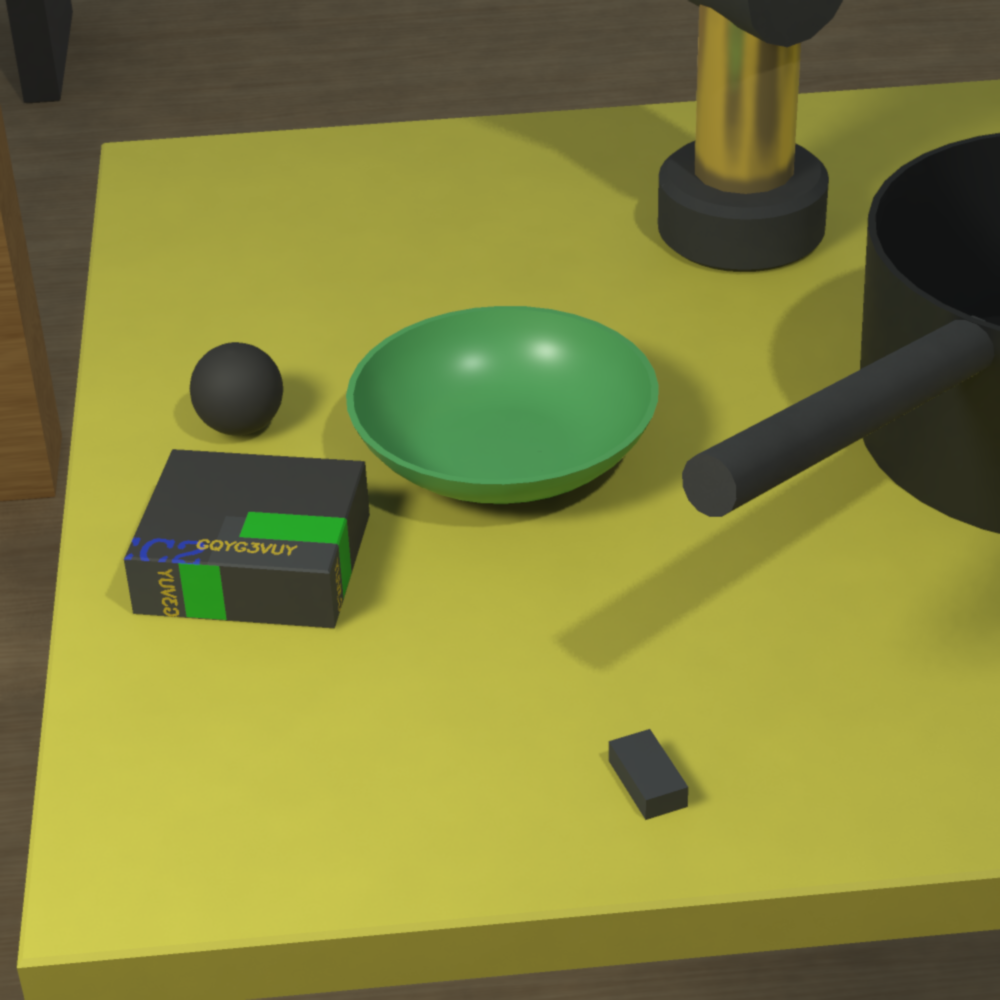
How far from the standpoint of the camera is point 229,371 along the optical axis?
916mm

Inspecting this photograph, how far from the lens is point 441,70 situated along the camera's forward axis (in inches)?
128.42

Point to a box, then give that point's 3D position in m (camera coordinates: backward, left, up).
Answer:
[249,538], at (-0.839, 0.096, -0.015)

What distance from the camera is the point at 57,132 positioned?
3.142 meters

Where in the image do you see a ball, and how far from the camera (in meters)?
(236, 388), 0.915 meters

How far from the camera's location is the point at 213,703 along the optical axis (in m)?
0.808

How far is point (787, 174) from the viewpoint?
3.379 ft

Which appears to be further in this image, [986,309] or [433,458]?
[986,309]

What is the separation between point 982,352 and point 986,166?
157 millimetres

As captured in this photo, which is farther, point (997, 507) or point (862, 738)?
point (997, 507)

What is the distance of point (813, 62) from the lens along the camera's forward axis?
324.7 cm

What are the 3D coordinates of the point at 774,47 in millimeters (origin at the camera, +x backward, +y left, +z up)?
(-981, -123, 202)

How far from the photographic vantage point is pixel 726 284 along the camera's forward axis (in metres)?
1.027

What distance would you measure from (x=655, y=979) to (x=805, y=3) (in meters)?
1.115

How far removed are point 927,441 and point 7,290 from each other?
1579 mm

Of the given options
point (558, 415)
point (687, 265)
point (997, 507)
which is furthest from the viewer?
point (687, 265)

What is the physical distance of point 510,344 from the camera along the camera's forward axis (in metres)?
0.958

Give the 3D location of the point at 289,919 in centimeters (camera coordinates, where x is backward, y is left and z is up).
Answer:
(-72.4, 7.0, -13.9)

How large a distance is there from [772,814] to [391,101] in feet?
8.333
